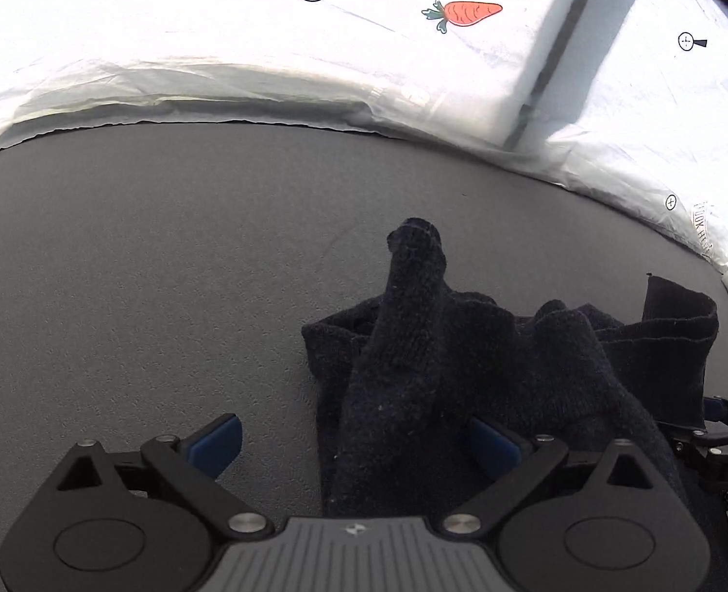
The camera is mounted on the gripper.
Please determine how far apart pixel (258,339) and pixel (136,208) are. In cm, please. Format: JSON Answer: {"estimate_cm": 14}
Can you tell if pixel (564,286) is closer to the camera than pixel (305,65)? Format: JSON Answer: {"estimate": true}
Which has the lower depth value, pixel (460,246) or pixel (519,155)? Format: JSON Answer: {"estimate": "pixel (460,246)"}
Say the depth of pixel (136,208). In cm, please. Format: JSON Answer: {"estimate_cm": 22}
How far would I have to move to get from pixel (519,155) to pixel (582,116) in a straight line, in cm? Format: JSON Answer: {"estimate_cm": 10}
Is the camera more than 30cm away from pixel (258,339)? Format: JSON Answer: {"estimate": false}
How much distance separates the camera from pixel (582,116), in cm? Format: JSON Answer: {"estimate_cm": 32}
